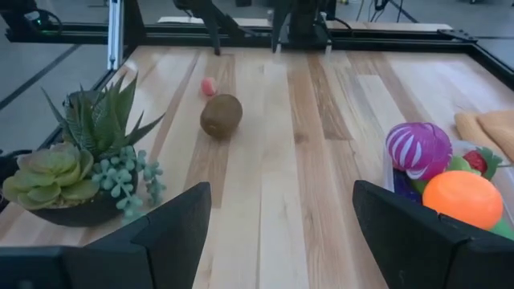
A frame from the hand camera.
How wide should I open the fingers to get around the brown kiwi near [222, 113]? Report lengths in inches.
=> 2
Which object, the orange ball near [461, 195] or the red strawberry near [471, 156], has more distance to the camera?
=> red strawberry
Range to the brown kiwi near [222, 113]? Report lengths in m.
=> 0.34
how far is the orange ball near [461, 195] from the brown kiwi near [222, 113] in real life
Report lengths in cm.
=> 26
